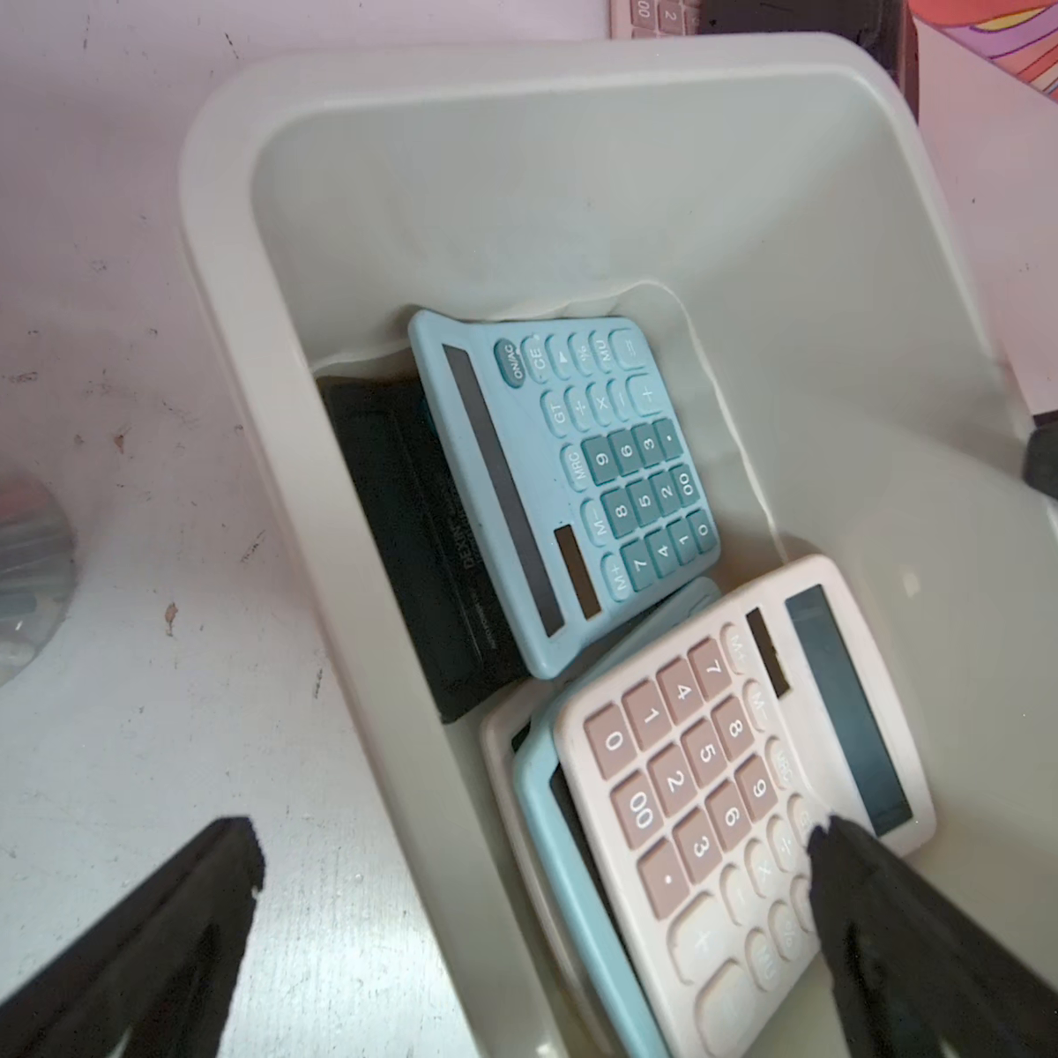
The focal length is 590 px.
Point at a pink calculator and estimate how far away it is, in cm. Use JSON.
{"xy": [740, 733], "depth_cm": 20.8}
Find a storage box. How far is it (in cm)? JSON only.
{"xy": [698, 189], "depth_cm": 19.8}
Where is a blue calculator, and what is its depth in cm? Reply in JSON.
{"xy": [552, 409], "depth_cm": 21.6}
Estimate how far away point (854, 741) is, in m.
0.229
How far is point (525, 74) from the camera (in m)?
0.130
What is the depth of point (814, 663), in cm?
22.9
